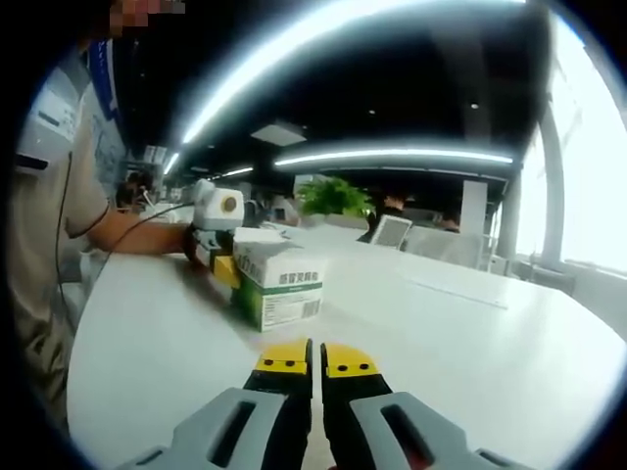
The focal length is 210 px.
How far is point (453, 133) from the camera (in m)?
2.585
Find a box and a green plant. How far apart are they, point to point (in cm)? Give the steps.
Box: pixel (279, 293), depth: about 18.8 cm
Green plant: pixel (327, 196), depth: about 89.2 cm
Offset across the image: about 25.5 cm
Depth offset = 89.2 - 18.8 = 70.4 cm
Distance = sqrt(offset across the image^2 + depth offset^2) = sqrt(25.5^2 + 70.4^2) = 74.9 cm
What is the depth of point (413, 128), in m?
2.834
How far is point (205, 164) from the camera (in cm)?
436.9
